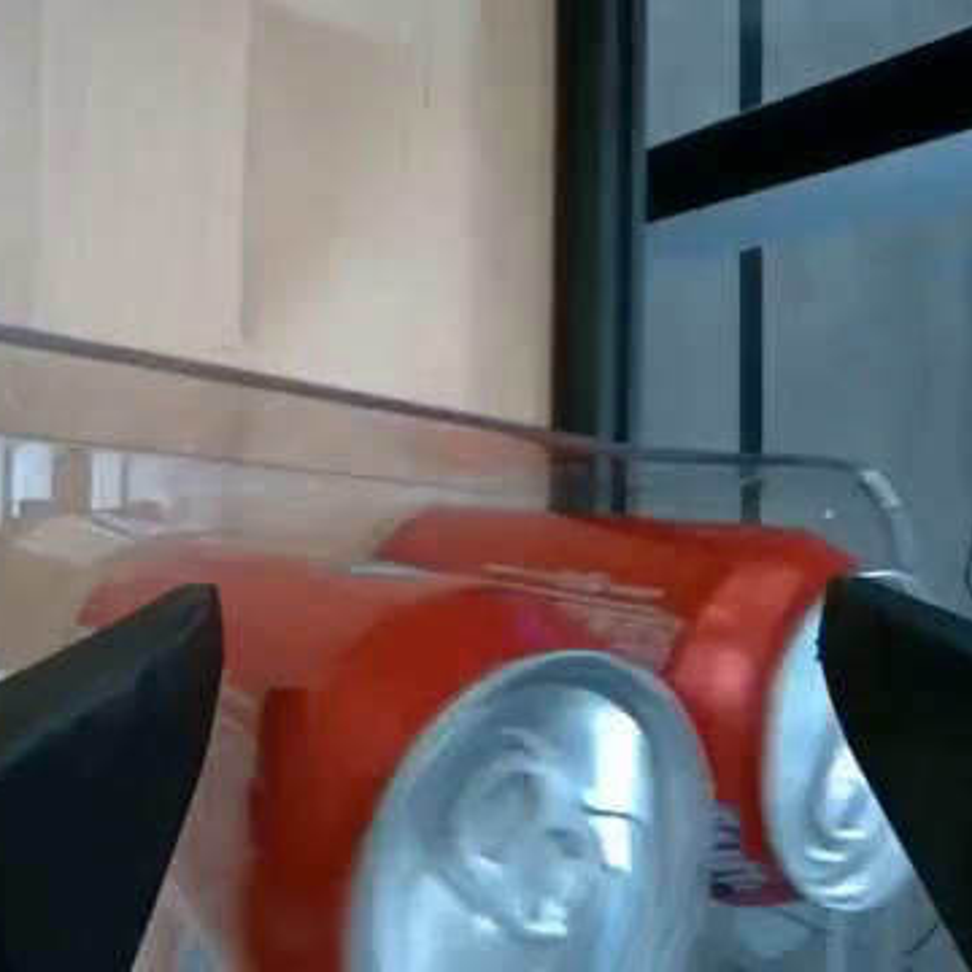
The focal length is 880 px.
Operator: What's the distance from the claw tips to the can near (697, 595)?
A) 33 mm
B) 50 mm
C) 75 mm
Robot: B
